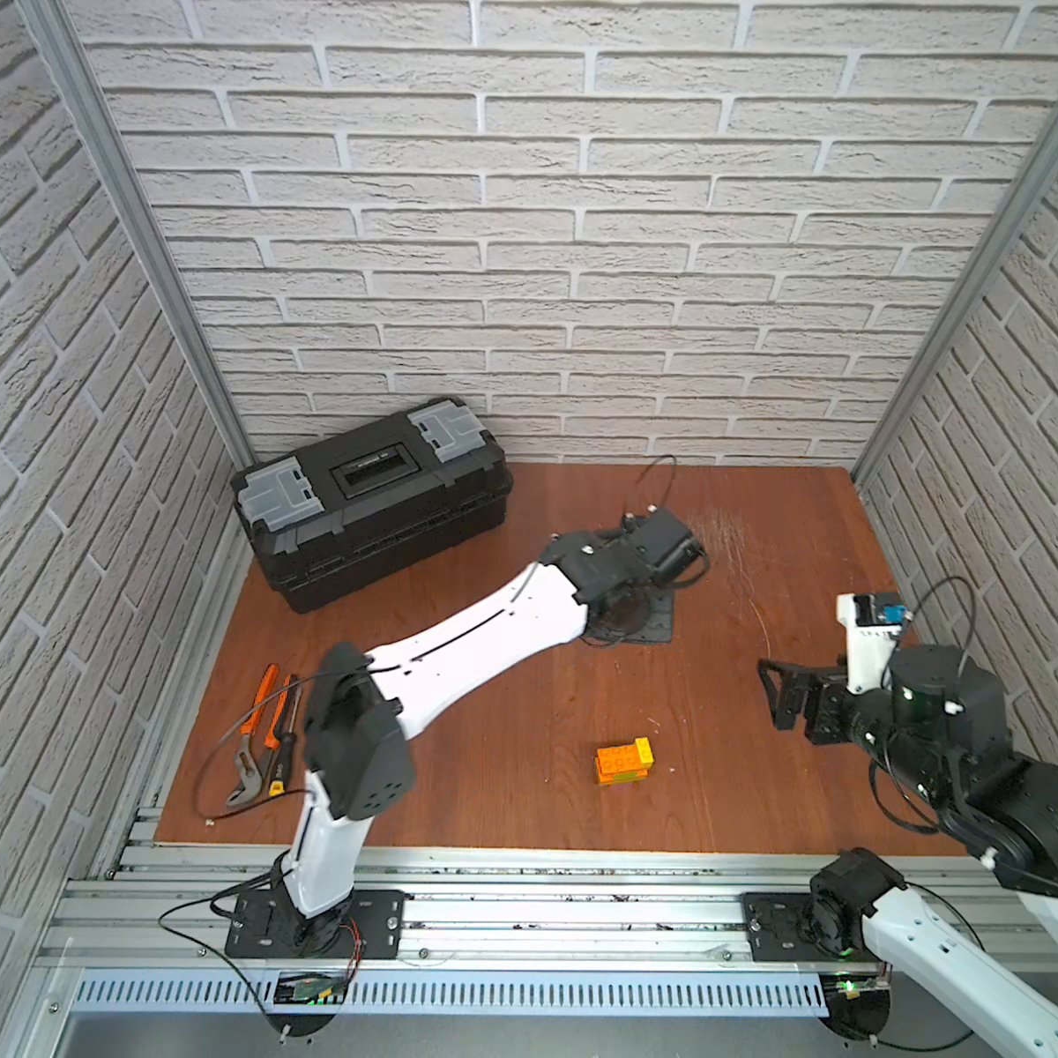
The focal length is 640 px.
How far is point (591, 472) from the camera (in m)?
1.239
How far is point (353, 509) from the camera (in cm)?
94.9
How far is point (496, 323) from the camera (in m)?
1.028
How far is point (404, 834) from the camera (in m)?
0.824
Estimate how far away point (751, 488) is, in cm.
122.2
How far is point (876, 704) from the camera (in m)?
0.563
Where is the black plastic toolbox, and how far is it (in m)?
(426, 485), 0.980 m
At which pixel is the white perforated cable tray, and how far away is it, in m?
(749, 992), 0.721 m
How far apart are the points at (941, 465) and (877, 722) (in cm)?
68.0
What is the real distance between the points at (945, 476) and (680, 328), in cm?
48.8
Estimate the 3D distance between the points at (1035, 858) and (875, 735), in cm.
13.4
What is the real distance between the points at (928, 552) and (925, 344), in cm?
34.2
